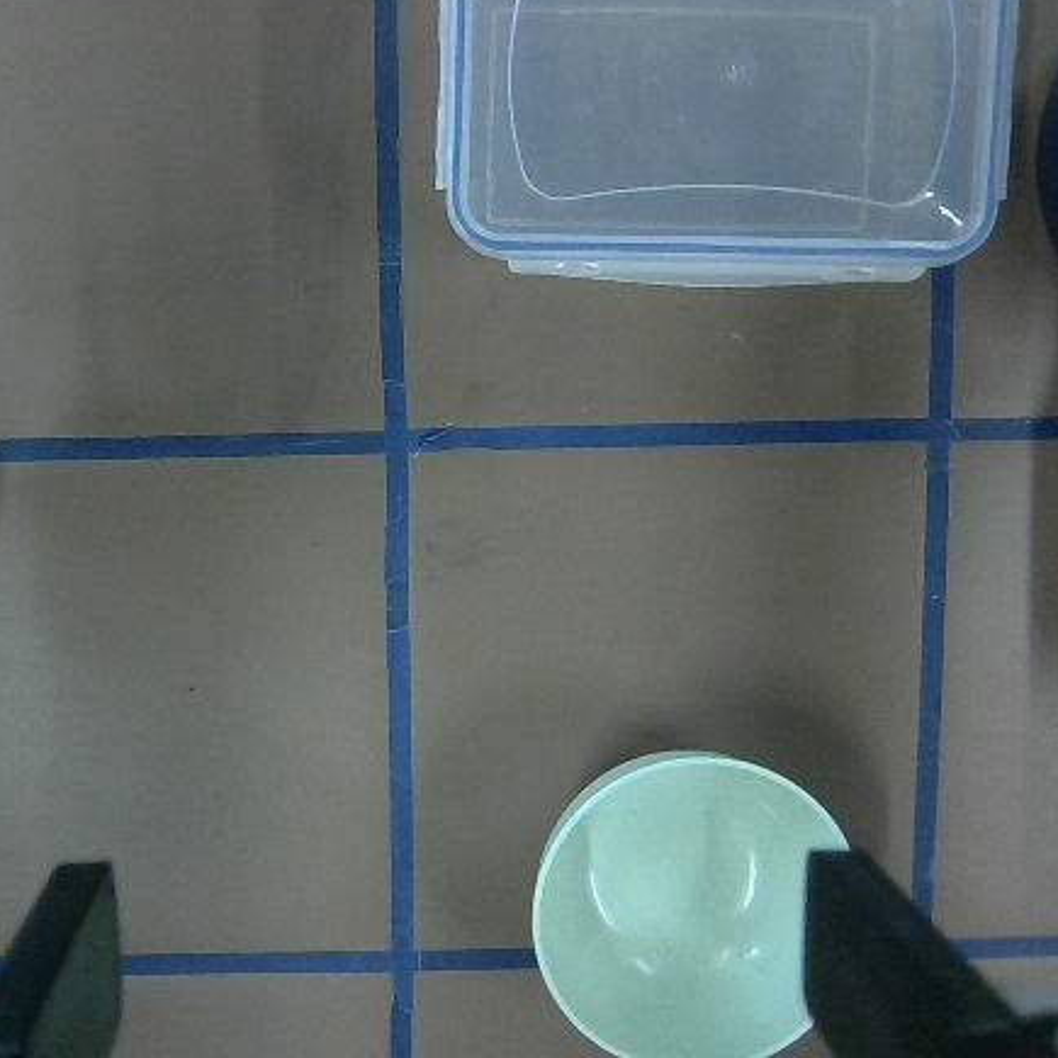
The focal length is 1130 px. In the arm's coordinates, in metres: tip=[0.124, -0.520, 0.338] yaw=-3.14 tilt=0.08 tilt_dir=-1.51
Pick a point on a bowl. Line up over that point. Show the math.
Bowl: at (674, 864)
Spot straight below the gripper: (404, 579)
Error right in the picture ≈ 0.118 m
Error up in the picture ≈ -0.130 m
Picture right, in the arm's axes = (cos(yaw), sin(yaw)) = (cos(-3.14), sin(-3.14)) = (-1.000, -0.002)
Picture up, in the arm's axes = (-sin(yaw), cos(yaw)) = (0.002, -1.000)
Move = error right × picture right + error up × picture up = 0.118 × (-1.000, -0.002) + (-0.130) × (0.002, -1.000) = (-0.118, 0.130) m
New position = tip + move = (0.124, -0.520) + (-0.118, 0.130) = (0.006, -0.390) m
Distance to move = √((-0.118)² + 0.130²) = 0.176 m
Lined up to begin with (within 0.02 m)? 0.176 ≥ 0.02, so no
